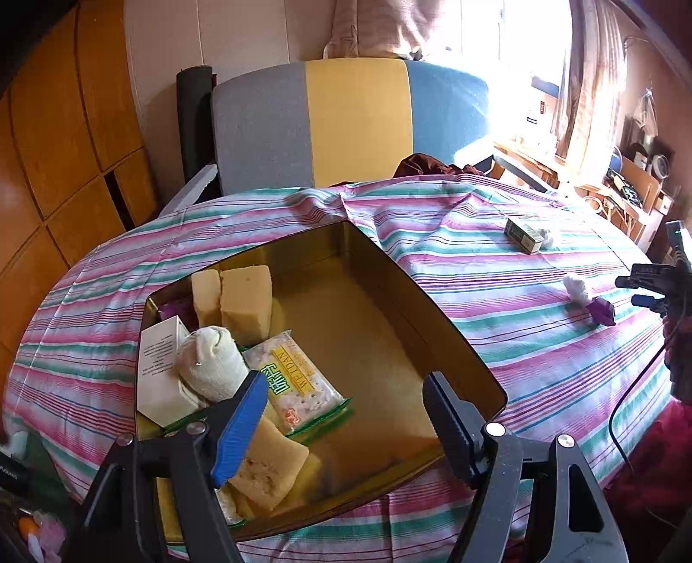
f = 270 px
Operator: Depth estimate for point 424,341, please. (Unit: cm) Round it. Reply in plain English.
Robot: Measured from the camera, point 424,341 is 26 centimetres away.
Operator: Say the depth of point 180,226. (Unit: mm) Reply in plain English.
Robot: Looking through the camera, point 180,226 is about 462 millimetres away.
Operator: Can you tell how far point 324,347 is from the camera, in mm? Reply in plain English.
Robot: Along the camera's viewing axis, point 324,347 is 264 millimetres out.
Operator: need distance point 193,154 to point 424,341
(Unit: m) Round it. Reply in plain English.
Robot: Point 424,341 lies at a distance from point 193,154 of about 1.14 metres.
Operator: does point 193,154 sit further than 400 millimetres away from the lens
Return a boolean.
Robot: True
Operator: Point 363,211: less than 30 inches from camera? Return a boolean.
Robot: True
